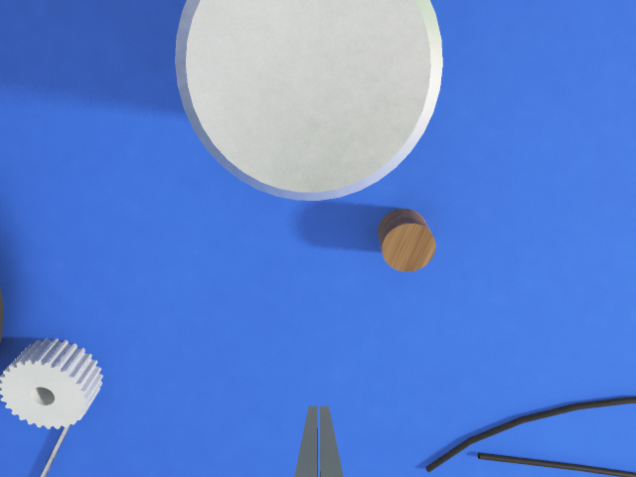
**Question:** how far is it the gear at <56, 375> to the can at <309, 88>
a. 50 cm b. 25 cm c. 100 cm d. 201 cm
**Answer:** b. 25 cm

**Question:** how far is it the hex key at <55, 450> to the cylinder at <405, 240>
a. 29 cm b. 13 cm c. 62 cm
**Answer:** a. 29 cm

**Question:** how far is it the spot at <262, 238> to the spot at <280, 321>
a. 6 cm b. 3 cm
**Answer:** a. 6 cm

